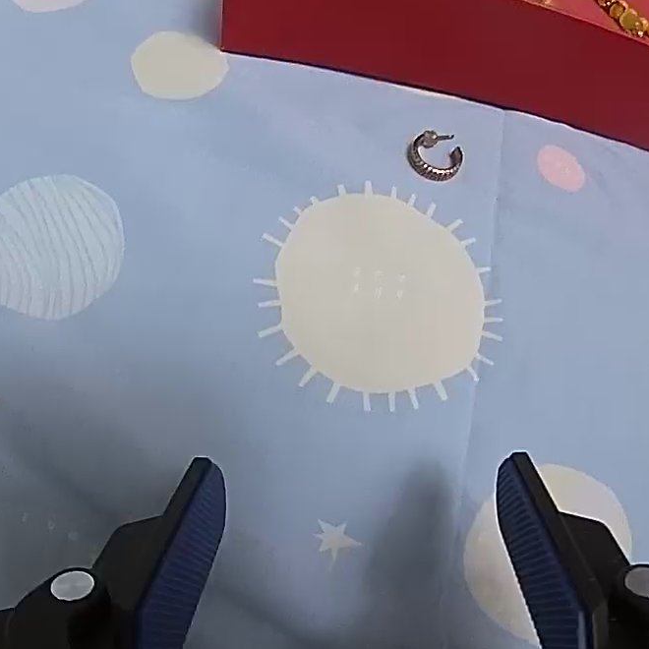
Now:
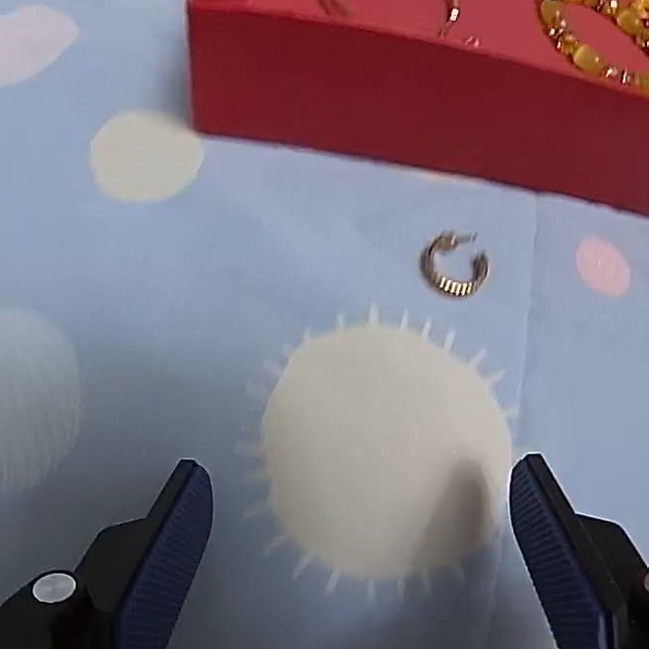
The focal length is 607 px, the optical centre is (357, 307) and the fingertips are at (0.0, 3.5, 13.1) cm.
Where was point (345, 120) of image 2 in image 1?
[347, 40]
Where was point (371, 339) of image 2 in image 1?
[366, 204]
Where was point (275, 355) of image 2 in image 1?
[288, 213]
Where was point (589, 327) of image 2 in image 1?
[548, 214]
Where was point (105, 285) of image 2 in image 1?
[145, 160]
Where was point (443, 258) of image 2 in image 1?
[425, 150]
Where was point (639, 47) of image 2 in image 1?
[600, 6]
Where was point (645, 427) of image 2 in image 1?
[599, 296]
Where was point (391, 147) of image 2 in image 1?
[385, 69]
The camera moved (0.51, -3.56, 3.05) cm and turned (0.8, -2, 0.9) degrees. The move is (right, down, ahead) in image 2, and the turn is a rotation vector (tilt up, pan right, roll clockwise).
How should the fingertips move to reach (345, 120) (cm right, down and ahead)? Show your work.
Match in image 1: (347, 40)
Lens distortion: too large to triangulate
Estimated depth: about 16.1 cm
Right of the camera = (x - centre x) * depth / focal length = (345 - 357) * 16.1 / 607 = -0.3 cm
Down from the camera = (y - centre y) * depth / focal length = (120 - 307) * 16.1 / 607 = -5.0 cm
From the fingertips = (right, down, depth) - fingertips = (-0.3, -5.0, 16.1) - (0.0, 3.5, 13.1) = (-0.3, -8.5, 3.0) cm
Is that point where the fingertips would close? no
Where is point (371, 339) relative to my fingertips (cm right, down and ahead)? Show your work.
Match in image 1: (366, 204)
Lens distortion: small
Corrected for the turn = (366, 204) rotated by (-0.8, 2, -0.9) degrees = (386, 212)
Disparity in y = 212 - 339 = -127 px
Pixels from centre = 212 - 307 = -95 px
Depth = (focal length * move down - pixels from centre * move ahead) / disparity = (607 * (-3.56) - (-95) * 3.05) / (-127) = (-2160.92 - (-289.75)) / (-127) = -1871.17 / (-127) = 14.7 cm
Right of the camera = (x - centre x) * depth / focal length = (371 - 357) * 14.7 / 607 = 0.3 cm
Down from the camera = (y - centre y) * depth / focal length = (339 - 307) * 14.7 / 607 = 0.8 cm
From the fingertips = (right, down, depth) - fingertips = (0.3, 0.8, 14.7) - (0.0, 3.5, 13.1) = (0.3, -2.7, 1.6) cm
Is that point where the fingertips would close? no
